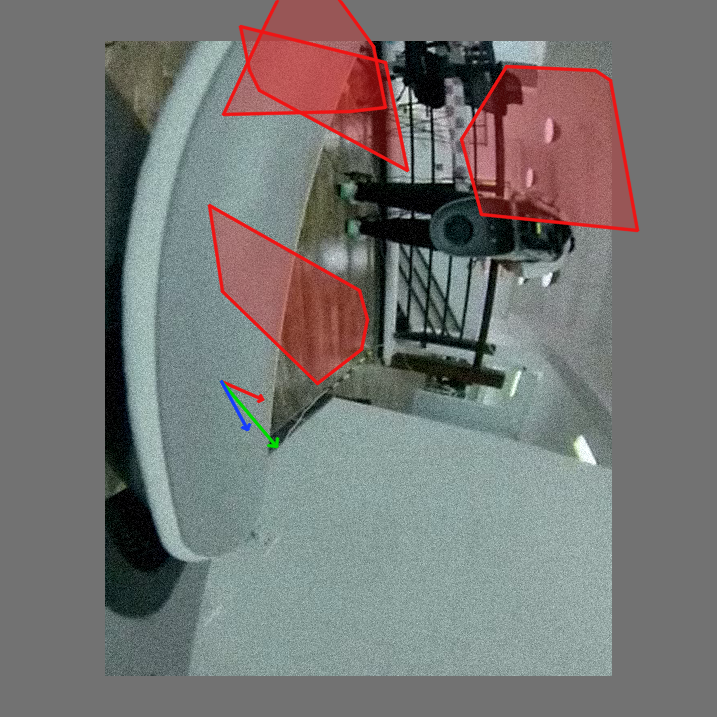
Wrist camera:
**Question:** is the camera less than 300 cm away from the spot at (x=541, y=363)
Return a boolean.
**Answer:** False

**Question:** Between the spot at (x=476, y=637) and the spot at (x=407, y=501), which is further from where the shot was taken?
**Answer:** The more distant is the spot at (x=407, y=501).

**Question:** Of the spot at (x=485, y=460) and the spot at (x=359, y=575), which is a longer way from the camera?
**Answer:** The spot at (x=485, y=460) lies farther out.

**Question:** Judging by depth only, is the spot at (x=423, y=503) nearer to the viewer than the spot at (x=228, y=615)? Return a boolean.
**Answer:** False

